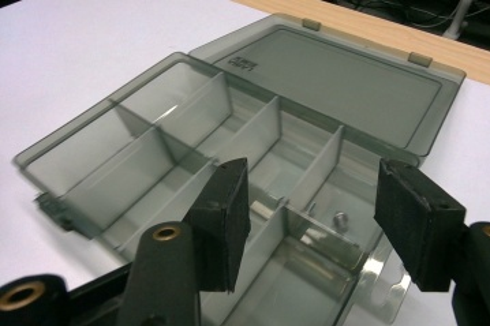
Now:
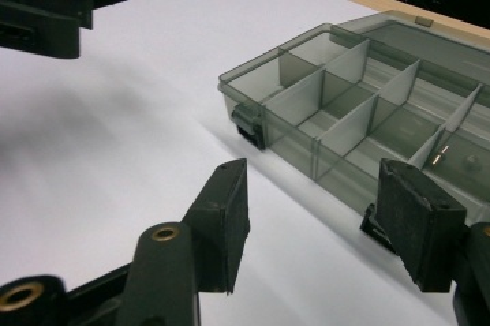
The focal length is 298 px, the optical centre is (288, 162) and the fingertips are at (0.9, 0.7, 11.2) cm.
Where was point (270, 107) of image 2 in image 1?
[77, 196]
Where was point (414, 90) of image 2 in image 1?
[286, 124]
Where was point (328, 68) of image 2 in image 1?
[164, 124]
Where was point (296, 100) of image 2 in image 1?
[124, 173]
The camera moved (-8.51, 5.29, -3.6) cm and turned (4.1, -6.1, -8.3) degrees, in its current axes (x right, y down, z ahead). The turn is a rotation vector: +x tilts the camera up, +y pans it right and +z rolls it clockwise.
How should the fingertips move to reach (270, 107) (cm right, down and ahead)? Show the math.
Same point in image 1: (77, 196)
Lens distortion: small
Without the rotation = (77, 196) rotated by (-4.1, 6.1, 8.3) degrees = (116, 188)
Parallax in x = 116 - 270 = -154 px
Pixels from centre = 116 - 288 = -172 px
Depth = (focal length * move right - pixels from centre * move ahead) / parallax = (298 * (-8.51) - (-172) * (-3.6)) / (-154) = (-2535.98 - 619.2) / (-154) = -3155.18 / (-154) = 20.5 cm
Right of the camera = (x - centre x) * depth / focal length = (270 - 288) * 20.5 / 298 = -1.2 cm
Down from the camera = (y - centre y) * depth / focal length = (107 - 162) * 20.5 / 298 = -3.8 cm
From the fingertips = (right, down, depth) - fingertips = (-1.2, -3.8, 20.5) - (0.9, 0.7, 11.2) = (-2.1, -4.5, 9.3) cm
Would the fingertips close on that exact spot? no
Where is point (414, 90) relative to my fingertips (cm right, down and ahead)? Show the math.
Same point in image 1: (286, 124)
Lens distortion: small
Without the rotation = (286, 124) rotated by (-4.1, 6.1, 8.3) degrees = (322, 148)
Parallax in x = 322 - 414 = -92 px
Pixels from centre = 322 - 288 = 34 px
Depth = (focal length * move right - pixels from centre * move ahead) / parallax = (298 * (-8.51) - 34 * (-3.6)) / (-92) = (-2535.98 - (-122.4)) / (-92) = -2413.58 / (-92) = 26.2 cm
Right of the camera = (x - centre x) * depth / focal length = (414 - 288) * 26.2 / 298 = 11.1 cm
Down from the camera = (y - centre y) * depth / focal length = (90 - 162) * 26.2 / 298 = -6.3 cm
From the fingertips = (right, down, depth) - fingertips = (11.1, -6.3, 26.2) - (0.9, 0.7, 11.2) = (10.2, -7.0, 15.0) cm
Would the fingertips close on that exact spot? no
